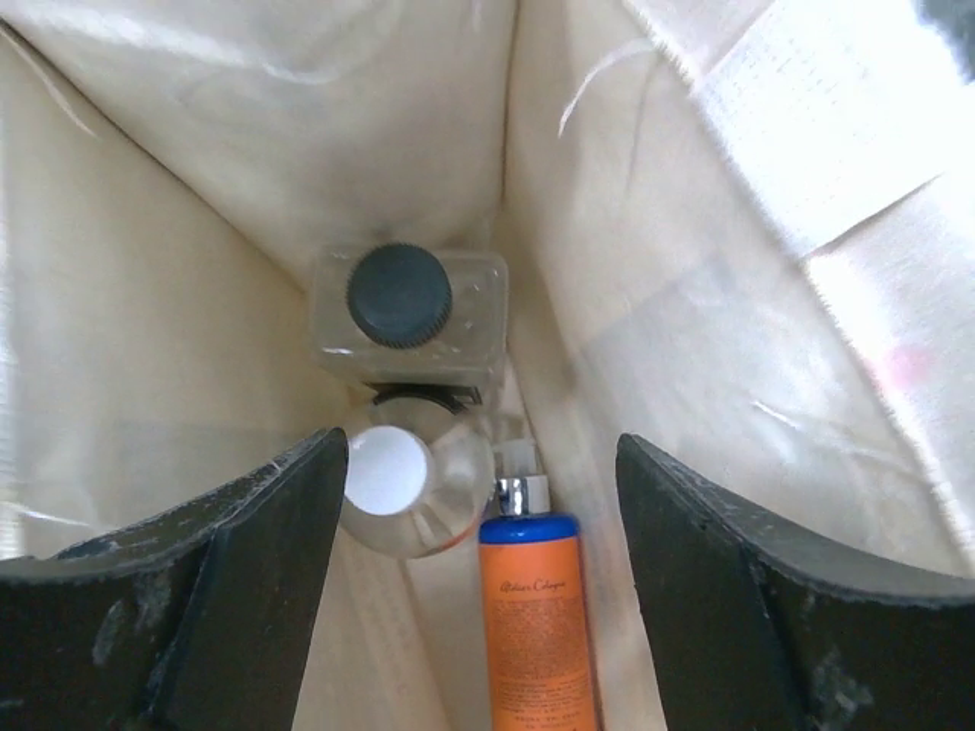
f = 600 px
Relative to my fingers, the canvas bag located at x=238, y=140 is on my left.
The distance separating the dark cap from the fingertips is 2.9 inches.
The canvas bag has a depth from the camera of 5.8 inches.
